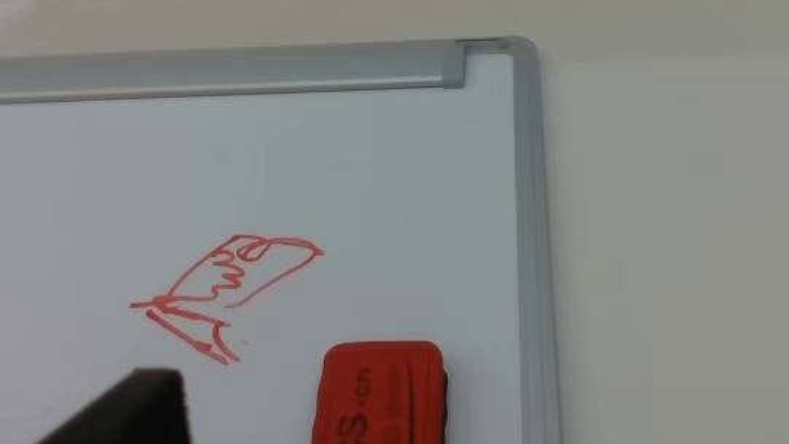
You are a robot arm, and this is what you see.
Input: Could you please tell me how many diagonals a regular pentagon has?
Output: A regular pentagon has five diagonals.
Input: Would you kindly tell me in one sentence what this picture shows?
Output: The picture shows the corner of a grey-framed whiteboard with a red drawing and a red block-shaped object on it.
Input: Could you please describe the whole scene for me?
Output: A whiteboard with a grey frame lies against a pale surface, with a loose red line drawing on it. A red block-shaped object with dark lettering sits on the board near the bottom of the view. A blurry dark shape is visible at the lower left edge.
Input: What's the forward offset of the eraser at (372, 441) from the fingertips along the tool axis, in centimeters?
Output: 21.0 cm
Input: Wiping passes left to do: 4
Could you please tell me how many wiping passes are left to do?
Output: There are 4 wiping passes left to do.
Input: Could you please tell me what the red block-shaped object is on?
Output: The red block-shaped object is on the whiteboard.
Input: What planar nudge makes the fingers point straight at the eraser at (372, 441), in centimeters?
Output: left by 4.3 cm; down by 17.5 cm
